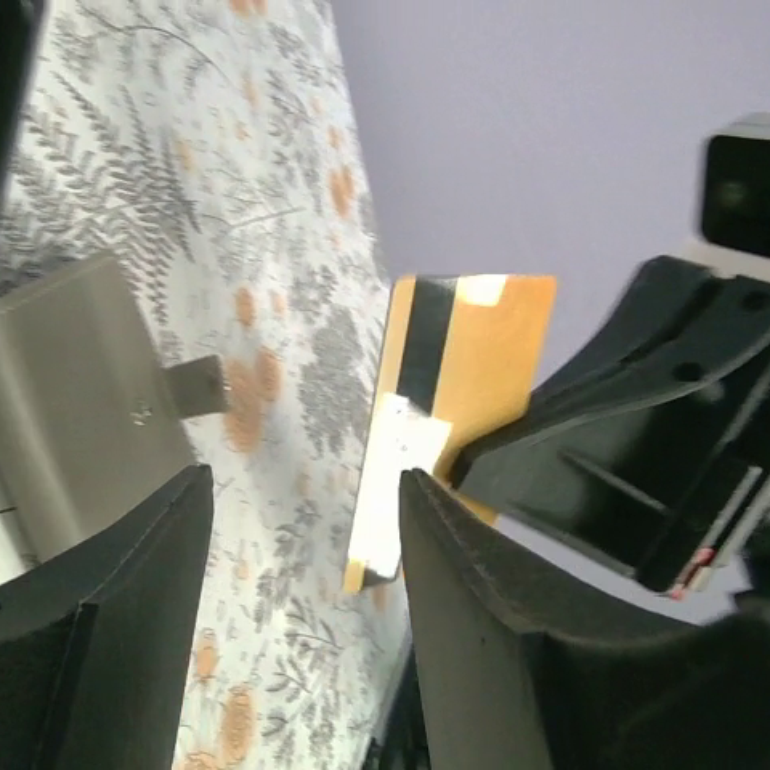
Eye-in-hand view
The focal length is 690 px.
How far to the side of the end effector does the card at pixel (451, 403) lie in inches? -> Right by 1.4 inches
In gripper-forward terms, how far away is the card at pixel (451, 403) from the tips in inches? -> 1.1 inches
